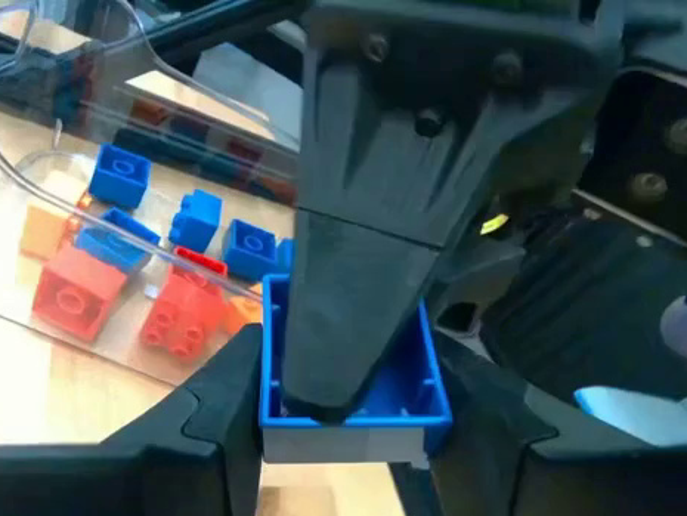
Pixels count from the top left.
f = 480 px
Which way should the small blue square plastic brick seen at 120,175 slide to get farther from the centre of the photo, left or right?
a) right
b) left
b) left

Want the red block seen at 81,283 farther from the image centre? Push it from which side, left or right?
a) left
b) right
b) right

